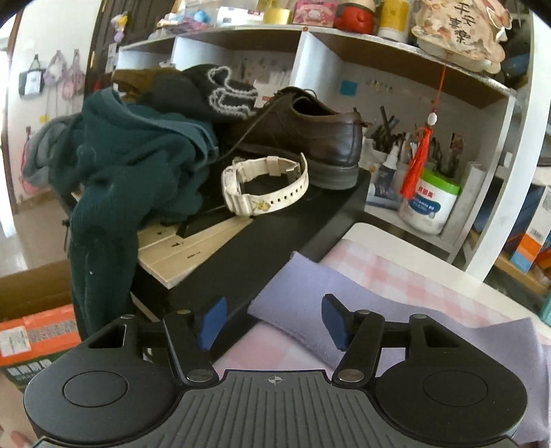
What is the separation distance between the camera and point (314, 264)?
210 mm

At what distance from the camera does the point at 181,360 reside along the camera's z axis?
65 millimetres

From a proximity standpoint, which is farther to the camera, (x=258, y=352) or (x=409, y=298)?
(x=409, y=298)

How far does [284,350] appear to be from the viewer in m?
0.16

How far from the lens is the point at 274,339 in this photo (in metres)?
0.17

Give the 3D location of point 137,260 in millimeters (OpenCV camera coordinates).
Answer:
(-109, 18, 181)

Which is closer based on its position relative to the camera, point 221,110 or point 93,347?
point 93,347

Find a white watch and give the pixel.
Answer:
[264, 186]

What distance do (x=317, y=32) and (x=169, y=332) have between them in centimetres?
52.0

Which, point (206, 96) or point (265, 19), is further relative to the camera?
point (265, 19)

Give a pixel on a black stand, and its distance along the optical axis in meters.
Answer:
[261, 241], 0.219 meters

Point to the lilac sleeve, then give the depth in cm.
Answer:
[310,286], 19.6 cm

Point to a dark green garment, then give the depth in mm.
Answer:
(130, 162), 177 mm

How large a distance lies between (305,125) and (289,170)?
0.07 metres

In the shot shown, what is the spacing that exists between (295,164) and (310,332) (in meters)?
0.17

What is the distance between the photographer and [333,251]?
283 mm

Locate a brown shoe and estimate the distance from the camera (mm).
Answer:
(303,138), 280 mm

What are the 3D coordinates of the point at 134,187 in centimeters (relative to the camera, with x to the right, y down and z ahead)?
(-10.1, -3.5, 16.2)

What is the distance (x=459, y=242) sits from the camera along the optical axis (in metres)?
0.37

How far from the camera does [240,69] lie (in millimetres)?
718

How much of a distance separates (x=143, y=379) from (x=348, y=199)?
0.921ft

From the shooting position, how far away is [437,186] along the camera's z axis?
1.183ft
